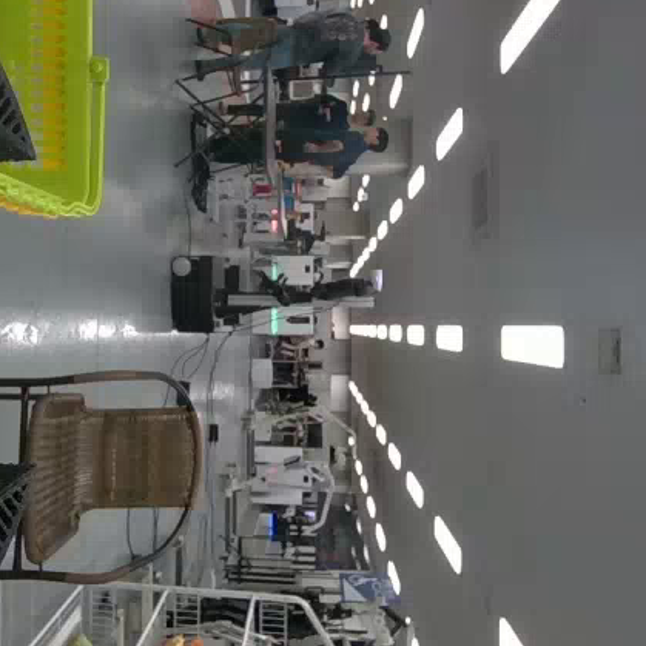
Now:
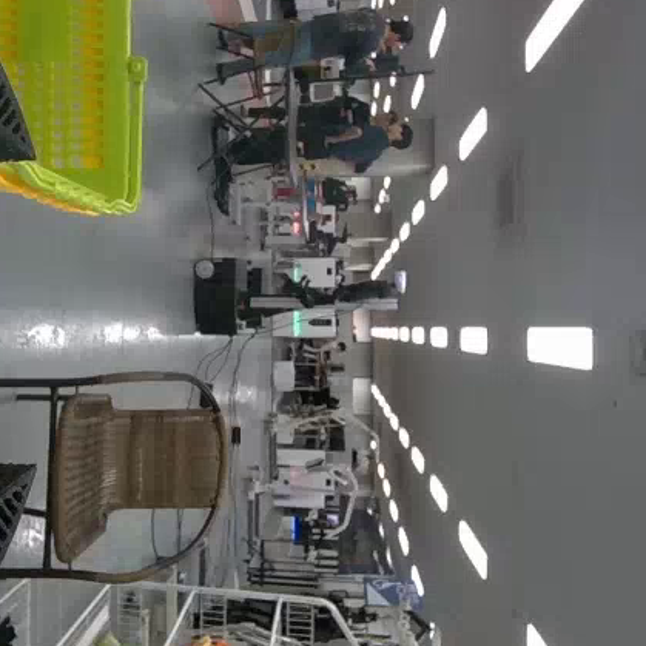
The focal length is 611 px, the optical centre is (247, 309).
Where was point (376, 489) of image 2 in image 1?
[354, 485]
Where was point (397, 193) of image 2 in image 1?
[375, 191]
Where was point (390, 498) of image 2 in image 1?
[368, 495]
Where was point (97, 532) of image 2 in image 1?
[70, 533]
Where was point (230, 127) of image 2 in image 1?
[208, 124]
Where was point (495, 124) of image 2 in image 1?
[471, 125]
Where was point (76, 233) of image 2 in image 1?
[50, 230]
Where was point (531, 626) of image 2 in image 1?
[503, 621]
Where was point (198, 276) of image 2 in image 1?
[174, 274]
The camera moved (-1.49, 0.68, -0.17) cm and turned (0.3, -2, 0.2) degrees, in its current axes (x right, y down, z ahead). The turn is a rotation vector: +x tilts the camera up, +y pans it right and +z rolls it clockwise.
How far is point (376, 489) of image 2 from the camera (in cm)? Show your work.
In image 1: (354, 485)
Lens distortion: small
Without the rotation = (354, 485) rotated by (-0.3, 2, -0.2) degrees = (377, 489)
Shift in x = 377 − 376 = 1 px, too small to triangulate
Depth ≈ 911.8 cm
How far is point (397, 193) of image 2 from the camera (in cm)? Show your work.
In image 1: (375, 191)
Lens distortion: small
Without the rotation = (375, 191) rotated by (-0.3, 2, -0.2) degrees = (397, 193)
Shift in x = 397 − 397 = 0 px, too small to triangulate
Depth ≈ 892.7 cm
